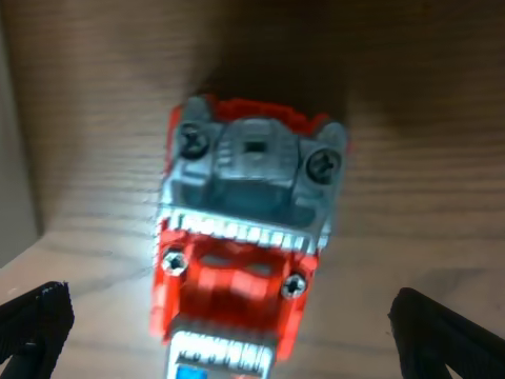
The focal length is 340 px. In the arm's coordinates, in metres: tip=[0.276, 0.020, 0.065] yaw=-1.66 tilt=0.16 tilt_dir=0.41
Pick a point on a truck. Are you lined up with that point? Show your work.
Truck: pixel (246, 232)
Where the gripper would land: (229, 293)
Gap right in the picture ~ 0.005 m
Gap up in the picture ~ 0.019 m
Picture right, in the arm's axes = (cos(yaw), sin(yaw)) = (cos(-1.66), sin(-1.66)) = (-0.089, -0.996)
Picture up, in the arm's axes = (-sin(yaw), cos(yaw)) = (0.996, -0.089)
Move = gap right * picture right + gap up * picture up = 0.005 * (-0.089, -0.996) + 0.019 * (0.996, -0.089) = (0.018, -0.007) m
Goal = tip + move = (0.276, 0.020) + (0.018, -0.007) = (0.294, 0.013) m
Distance to move = sqrt(0.018**2 + (-0.007)**2) = 0.019 m
Lined up (within 0.02 m)? 0.019 < 0.02, so yes
